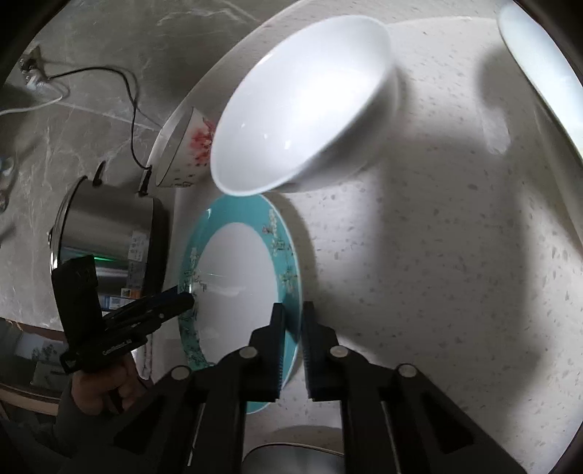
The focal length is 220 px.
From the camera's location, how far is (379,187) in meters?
0.125

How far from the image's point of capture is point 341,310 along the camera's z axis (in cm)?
12.8

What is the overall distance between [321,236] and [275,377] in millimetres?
98

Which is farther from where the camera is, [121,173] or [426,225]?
[121,173]

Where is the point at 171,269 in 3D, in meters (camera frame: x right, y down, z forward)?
(-0.199, 0.031, 0.334)

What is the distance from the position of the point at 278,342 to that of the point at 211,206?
0.176m

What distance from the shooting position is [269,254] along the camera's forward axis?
0.162 m

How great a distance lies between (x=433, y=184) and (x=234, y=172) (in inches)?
4.39

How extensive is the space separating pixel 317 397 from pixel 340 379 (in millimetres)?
10

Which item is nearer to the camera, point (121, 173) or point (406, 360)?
point (406, 360)

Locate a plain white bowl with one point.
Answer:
(302, 106)

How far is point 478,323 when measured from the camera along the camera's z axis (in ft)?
0.251

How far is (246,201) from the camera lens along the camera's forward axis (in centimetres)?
18.3

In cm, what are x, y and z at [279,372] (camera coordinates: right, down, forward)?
(-0.5, 4.6, 7.6)

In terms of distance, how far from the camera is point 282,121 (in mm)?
145

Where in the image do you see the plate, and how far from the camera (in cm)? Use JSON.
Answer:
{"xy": [236, 276], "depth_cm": 19.4}

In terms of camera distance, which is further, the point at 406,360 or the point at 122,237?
the point at 122,237

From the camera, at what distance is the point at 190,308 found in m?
0.239

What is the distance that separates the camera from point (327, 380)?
7.0cm
